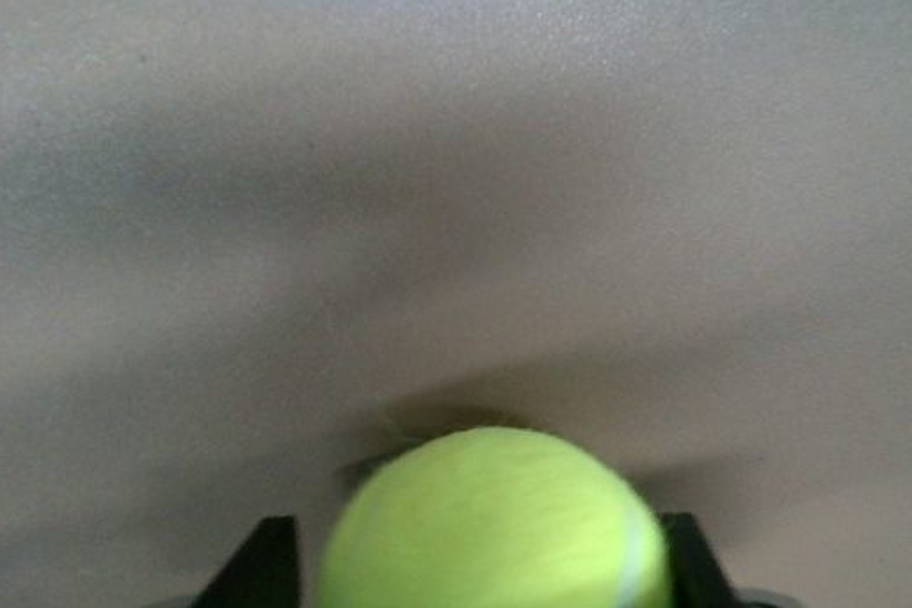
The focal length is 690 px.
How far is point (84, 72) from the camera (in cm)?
12.6
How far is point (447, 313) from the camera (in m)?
0.146
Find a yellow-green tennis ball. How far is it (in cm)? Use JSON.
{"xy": [495, 576], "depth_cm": 11.2}
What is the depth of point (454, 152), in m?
0.135
